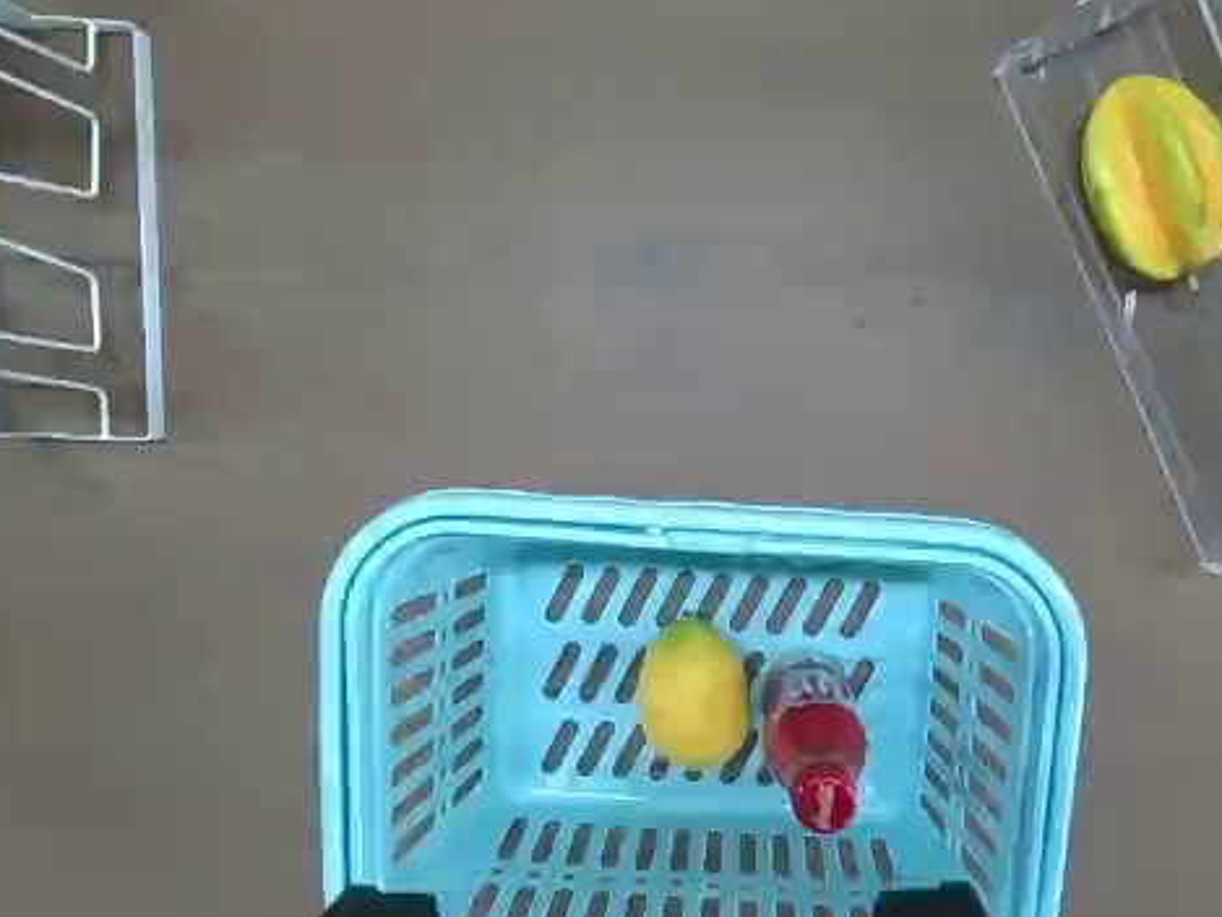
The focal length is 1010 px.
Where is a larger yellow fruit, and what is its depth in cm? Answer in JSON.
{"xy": [1160, 181], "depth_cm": 50.1}
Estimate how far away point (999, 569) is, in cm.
41.7
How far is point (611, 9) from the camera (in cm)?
54.9
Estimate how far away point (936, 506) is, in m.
0.589
